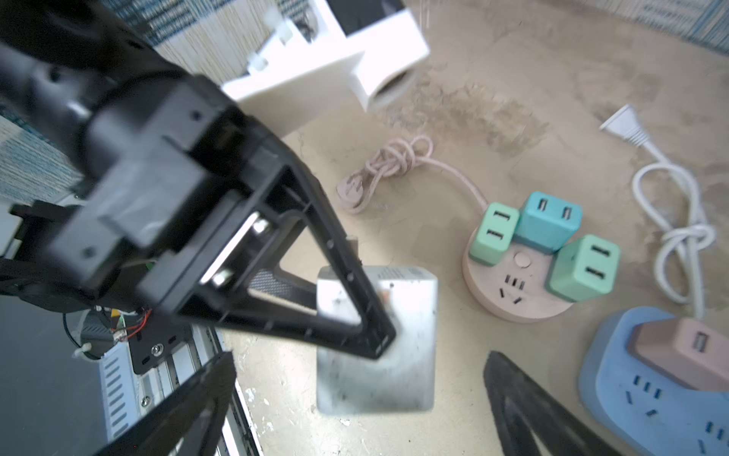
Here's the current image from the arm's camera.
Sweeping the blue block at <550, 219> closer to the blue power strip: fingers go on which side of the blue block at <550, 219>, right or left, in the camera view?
left
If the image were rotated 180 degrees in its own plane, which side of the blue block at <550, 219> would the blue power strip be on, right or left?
left
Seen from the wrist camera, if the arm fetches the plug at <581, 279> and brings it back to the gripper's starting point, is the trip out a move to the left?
no
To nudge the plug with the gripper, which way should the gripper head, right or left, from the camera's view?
right
